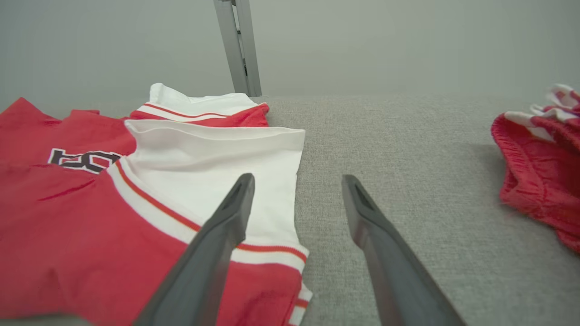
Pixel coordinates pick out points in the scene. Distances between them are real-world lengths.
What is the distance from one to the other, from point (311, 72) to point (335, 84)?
7.1 cm

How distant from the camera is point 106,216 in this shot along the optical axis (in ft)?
0.470

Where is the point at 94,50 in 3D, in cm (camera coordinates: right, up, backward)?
(-50.7, 28.9, -55.9)

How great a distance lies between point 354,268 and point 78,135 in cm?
27.9

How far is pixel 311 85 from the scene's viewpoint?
590mm

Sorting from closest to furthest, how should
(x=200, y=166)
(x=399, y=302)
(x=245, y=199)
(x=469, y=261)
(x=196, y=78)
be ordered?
1. (x=399, y=302)
2. (x=245, y=199)
3. (x=469, y=261)
4. (x=200, y=166)
5. (x=196, y=78)

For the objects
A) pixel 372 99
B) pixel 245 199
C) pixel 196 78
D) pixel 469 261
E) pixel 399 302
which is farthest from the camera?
pixel 196 78

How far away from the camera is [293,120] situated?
256mm

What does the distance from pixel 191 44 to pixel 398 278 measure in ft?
2.089

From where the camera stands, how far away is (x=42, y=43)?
54.9cm

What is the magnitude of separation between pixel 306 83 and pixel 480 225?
51.6cm

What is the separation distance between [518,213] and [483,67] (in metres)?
0.562

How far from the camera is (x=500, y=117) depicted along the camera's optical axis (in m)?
0.176

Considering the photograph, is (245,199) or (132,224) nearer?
(245,199)

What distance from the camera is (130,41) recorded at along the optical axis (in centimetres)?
54.4

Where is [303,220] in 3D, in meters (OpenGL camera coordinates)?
(0.010, -0.040, -0.151)

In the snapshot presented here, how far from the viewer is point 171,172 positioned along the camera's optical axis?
17.4 centimetres

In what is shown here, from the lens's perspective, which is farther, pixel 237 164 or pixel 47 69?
pixel 47 69

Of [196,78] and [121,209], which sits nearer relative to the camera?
[121,209]

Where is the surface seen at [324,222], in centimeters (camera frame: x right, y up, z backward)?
(2.3, -4.1, -14.9)

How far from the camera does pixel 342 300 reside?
0.115 meters

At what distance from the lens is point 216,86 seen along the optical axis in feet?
1.989

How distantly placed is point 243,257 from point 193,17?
22.65 inches
